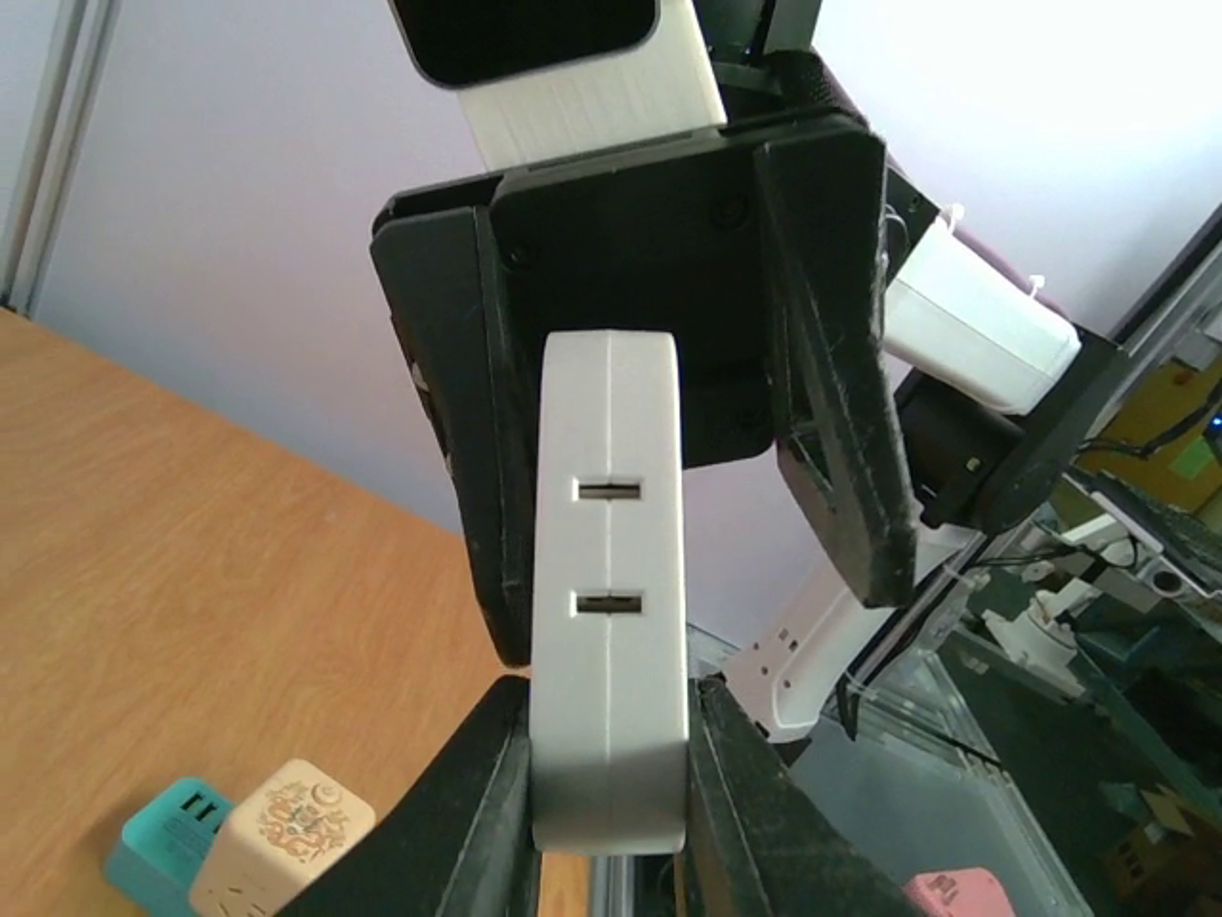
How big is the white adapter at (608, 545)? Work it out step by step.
Real span ≈ 6.2 cm
Endpoints: (608, 331), (608, 854)
Span in pixels = 854 − 331 = 523 px
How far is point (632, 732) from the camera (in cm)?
7.7
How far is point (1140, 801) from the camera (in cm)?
273.5
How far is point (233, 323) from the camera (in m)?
0.770
